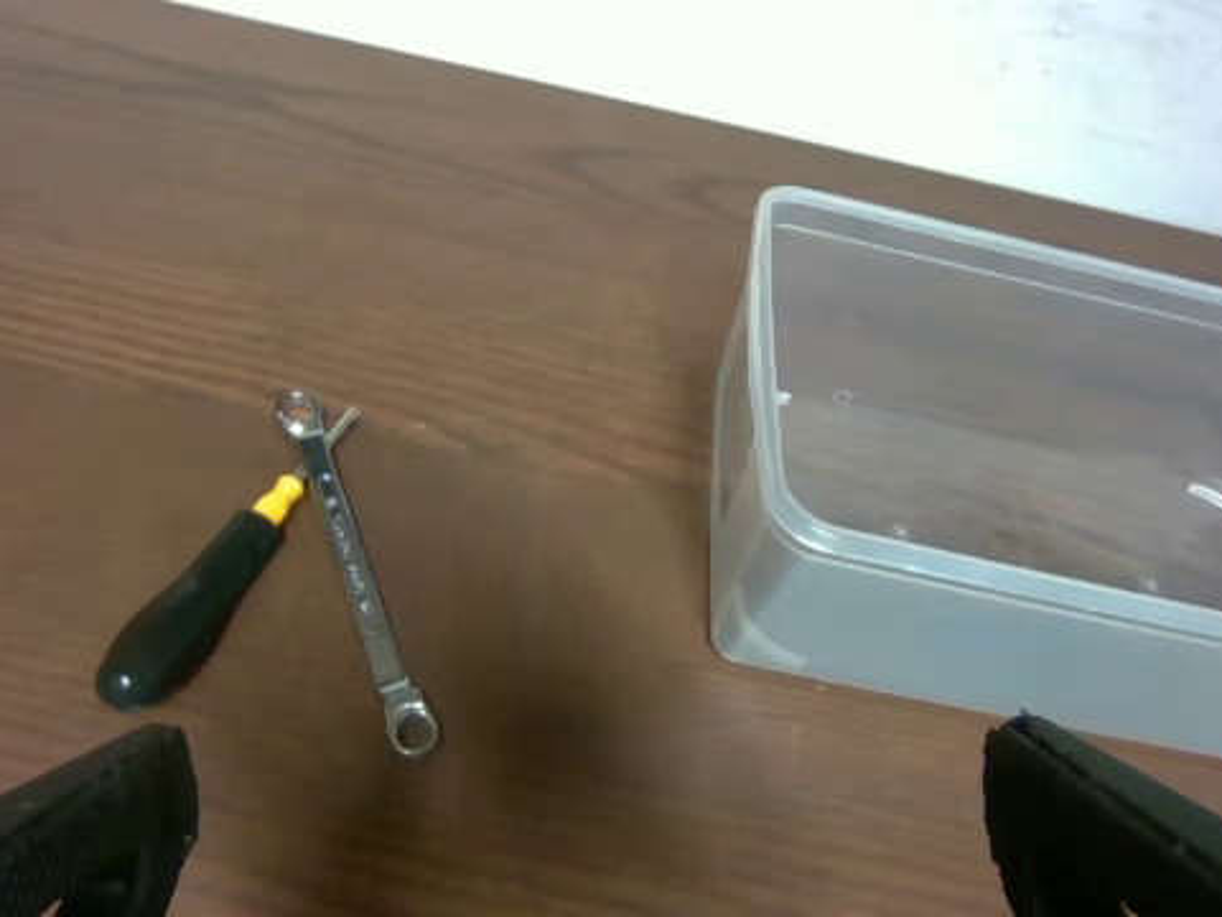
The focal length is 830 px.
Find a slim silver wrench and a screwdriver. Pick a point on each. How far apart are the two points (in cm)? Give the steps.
Slim silver wrench: at (411, 717), depth ≈ 27.5 cm
Screwdriver: at (166, 640), depth ≈ 26.6 cm
Offset across the image ≈ 8.2 cm
Depth offset = 27.5 - 26.6 = 0.9 cm
Total distance = √(offset across the image² + depth offset²) = √(8.2² + 0.9²) = 8.2 cm
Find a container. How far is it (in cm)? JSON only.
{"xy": [1060, 444], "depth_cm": 41.8}
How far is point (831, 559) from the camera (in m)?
0.235
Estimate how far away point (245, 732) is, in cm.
26.6
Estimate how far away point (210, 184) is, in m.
0.465
